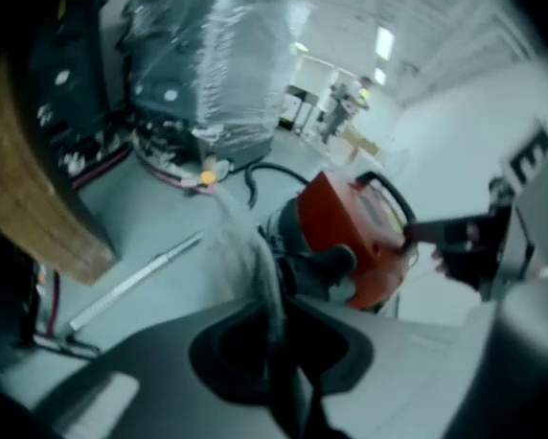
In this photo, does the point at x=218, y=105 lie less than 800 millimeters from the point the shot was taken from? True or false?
true
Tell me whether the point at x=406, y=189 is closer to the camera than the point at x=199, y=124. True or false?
false
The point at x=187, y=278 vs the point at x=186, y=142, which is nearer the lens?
the point at x=187, y=278
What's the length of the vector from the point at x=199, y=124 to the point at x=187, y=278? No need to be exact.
about 525 millimeters
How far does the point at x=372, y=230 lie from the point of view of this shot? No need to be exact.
about 140 millimeters
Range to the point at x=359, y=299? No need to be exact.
about 150 millimeters
